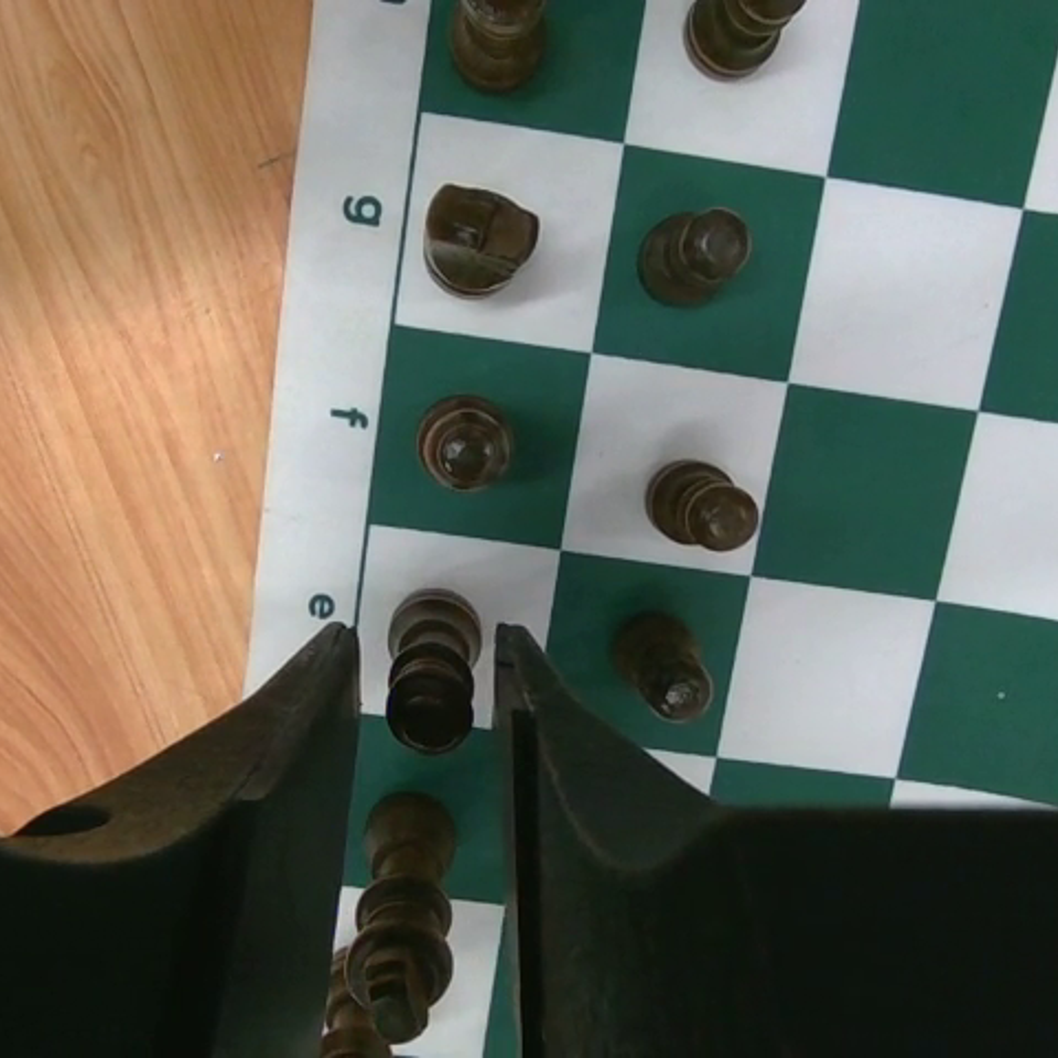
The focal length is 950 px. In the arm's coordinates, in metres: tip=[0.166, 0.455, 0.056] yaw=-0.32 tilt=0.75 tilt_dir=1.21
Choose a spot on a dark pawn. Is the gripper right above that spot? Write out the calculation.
Dark pawn: at (695, 247)
Going straight down, the gripper lands at: (424, 647)
Offset right in the image ≈ 0.042 m
Offset up in the image ≈ 0.062 m
Image right, in the arm's axes = (cos(yaw), sin(yaw)) = (cos(-0.32), sin(-0.32)) = (0.949, -0.315)
Image up, in the arm's axes = (-sin(yaw), cos(yaw)) = (0.315, 0.949)
Move = offset right × image right + offset up × image up = 0.042 × (0.949, -0.315) + 0.062 × (0.315, 0.949) = (0.059, 0.046) m
New position = tip + move = (0.166, 0.455) + (0.059, 0.046) = (0.225, 0.501) m
Length of the move = √(0.059² + 0.046²) = 0.075 m
Lined up (within 0.02 m)? 0.075 ≥ 0.02, so no
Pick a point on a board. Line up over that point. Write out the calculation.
Board: at (1032, 375)
Going straight down, the gripper lands at: (424, 647)
Offset right in the image ≈ 0.113 m
Offset up in the image ≈ 0.045 m
Image right, in the arm's axes = (cos(yaw), sin(yaw)) = (cos(-0.32), sin(-0.32)) = (0.949, -0.315)
Image up, in the arm's axes = (-sin(yaw), cos(yaw)) = (0.315, 0.949)
Move = offset right × image right + offset up × image up = 0.113 × (0.949, -0.315) + 0.045 × (0.315, 0.949) = (0.121, 0.007) m
New position = tip + move = (0.166, 0.455) + (0.121, 0.007) = (0.287, 0.462) m
Length of the move = √(0.121² + 0.007²) = 0.121 m
Lined up already (within 0.02 m)? 0.121 ≥ 0.02, so no
